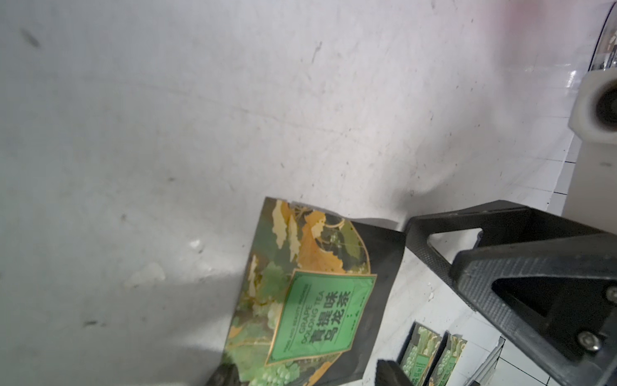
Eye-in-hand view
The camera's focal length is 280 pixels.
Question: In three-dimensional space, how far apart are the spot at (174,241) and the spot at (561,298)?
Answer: 6.0 in

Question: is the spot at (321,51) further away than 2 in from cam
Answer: yes

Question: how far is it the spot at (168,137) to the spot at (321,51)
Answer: 1.9 in

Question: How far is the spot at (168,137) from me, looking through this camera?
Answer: 2.4 in

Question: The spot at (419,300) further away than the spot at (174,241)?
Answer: yes

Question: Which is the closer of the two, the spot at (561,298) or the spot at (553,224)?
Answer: the spot at (561,298)

